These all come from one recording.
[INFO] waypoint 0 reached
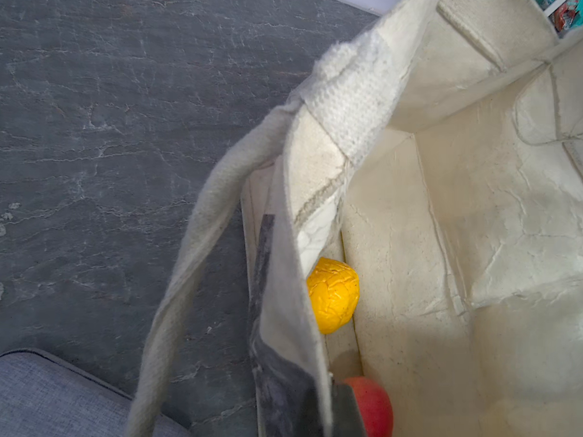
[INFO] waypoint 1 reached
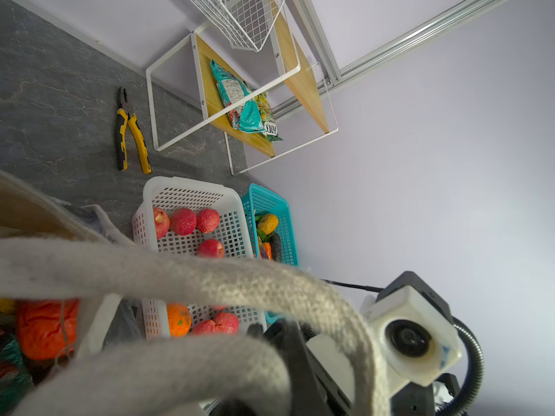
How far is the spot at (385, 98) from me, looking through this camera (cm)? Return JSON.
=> {"estimate_cm": 74.4}
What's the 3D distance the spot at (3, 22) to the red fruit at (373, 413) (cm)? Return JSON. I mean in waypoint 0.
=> {"estimate_cm": 51.1}
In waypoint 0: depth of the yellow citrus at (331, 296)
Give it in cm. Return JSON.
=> {"estimate_cm": 28.5}
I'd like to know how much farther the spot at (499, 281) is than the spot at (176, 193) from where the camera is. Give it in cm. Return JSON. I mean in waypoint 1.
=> {"estimate_cm": 18.7}
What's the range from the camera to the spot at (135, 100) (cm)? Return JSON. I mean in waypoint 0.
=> {"estimate_cm": 37.3}
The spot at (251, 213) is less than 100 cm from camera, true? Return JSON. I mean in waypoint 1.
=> {"estimate": true}
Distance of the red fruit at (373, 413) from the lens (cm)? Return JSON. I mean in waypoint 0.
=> {"estimate_cm": 28.5}
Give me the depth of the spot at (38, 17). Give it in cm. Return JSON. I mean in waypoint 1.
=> {"estimate_cm": 37.8}
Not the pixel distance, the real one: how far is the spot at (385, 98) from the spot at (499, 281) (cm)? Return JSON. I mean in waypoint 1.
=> {"estimate_cm": 56.1}
